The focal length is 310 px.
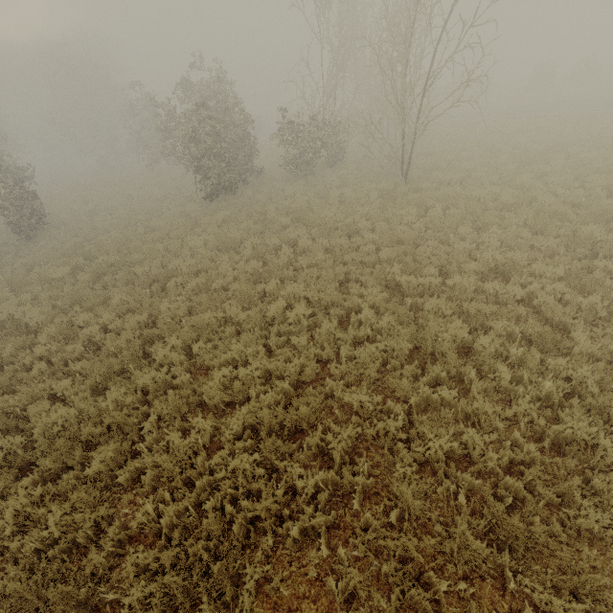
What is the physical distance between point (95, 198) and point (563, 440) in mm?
32300

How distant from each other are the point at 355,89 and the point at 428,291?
57.3ft

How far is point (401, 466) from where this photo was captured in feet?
14.9

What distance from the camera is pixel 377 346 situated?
6.44 m

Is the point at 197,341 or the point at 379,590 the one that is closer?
the point at 379,590

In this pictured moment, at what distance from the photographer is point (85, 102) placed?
1373 inches

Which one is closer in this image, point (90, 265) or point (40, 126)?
point (90, 265)

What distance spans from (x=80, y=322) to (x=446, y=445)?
380 inches

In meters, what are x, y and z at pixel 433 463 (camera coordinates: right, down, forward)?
(1.84, 2.27, 4.45)

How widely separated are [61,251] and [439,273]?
1766 cm

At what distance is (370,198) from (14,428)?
13831mm

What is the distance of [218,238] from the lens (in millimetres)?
13000

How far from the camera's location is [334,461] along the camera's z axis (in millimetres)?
4566

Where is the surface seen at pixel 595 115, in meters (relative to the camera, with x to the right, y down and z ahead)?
(17.86, -11.82, 18.95)

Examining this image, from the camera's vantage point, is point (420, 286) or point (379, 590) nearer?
point (379, 590)

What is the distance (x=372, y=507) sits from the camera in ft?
14.0

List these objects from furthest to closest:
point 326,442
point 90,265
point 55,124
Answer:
point 55,124 → point 90,265 → point 326,442

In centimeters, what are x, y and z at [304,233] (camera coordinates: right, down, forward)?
(-9, -269, 1127)

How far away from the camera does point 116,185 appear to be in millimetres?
27547

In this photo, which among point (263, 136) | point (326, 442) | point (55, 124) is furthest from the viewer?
point (263, 136)

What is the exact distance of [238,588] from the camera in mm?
3791

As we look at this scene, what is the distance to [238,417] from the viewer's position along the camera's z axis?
5297mm

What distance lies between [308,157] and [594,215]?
44.5 ft
